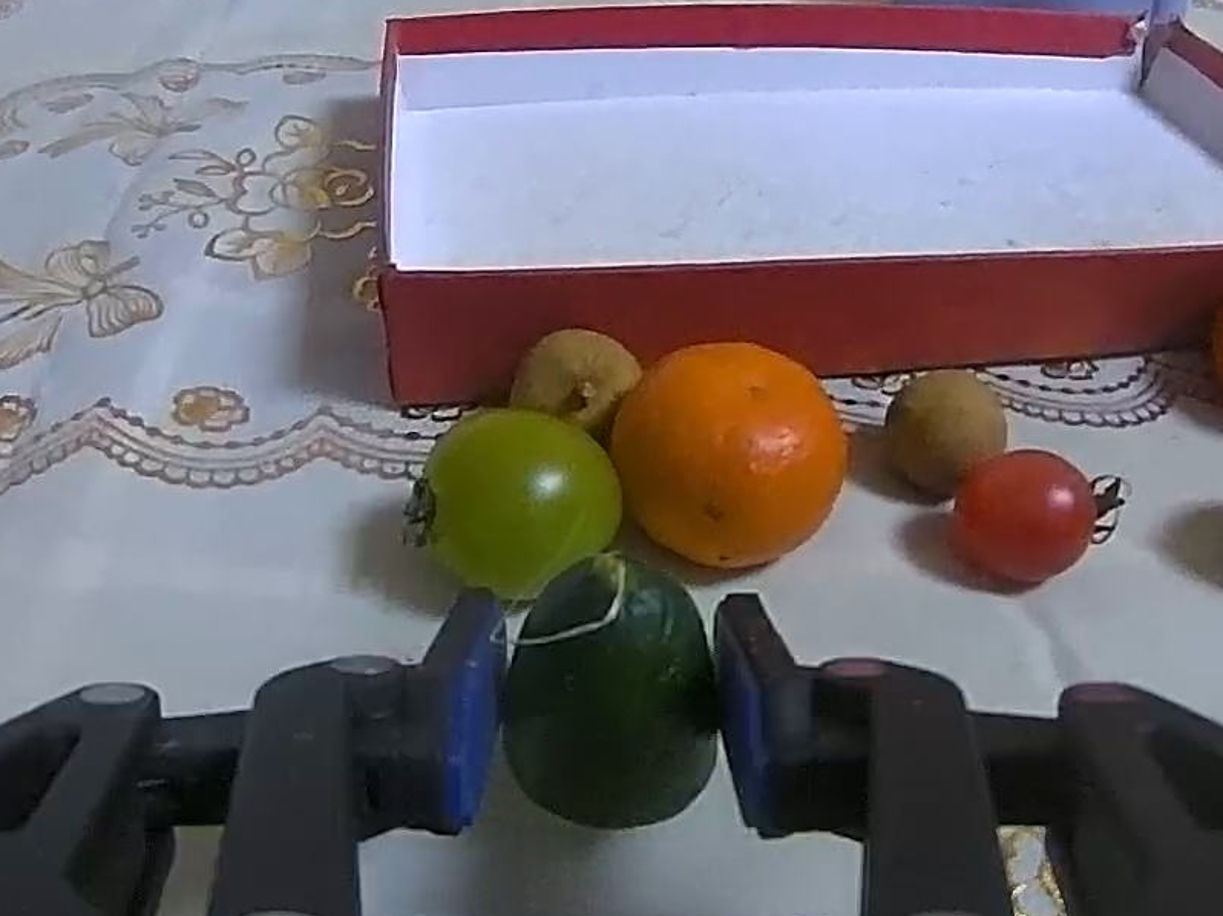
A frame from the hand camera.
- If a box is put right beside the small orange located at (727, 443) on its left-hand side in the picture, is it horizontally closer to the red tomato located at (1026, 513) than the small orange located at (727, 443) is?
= no
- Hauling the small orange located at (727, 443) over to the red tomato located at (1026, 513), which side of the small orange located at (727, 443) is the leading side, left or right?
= right
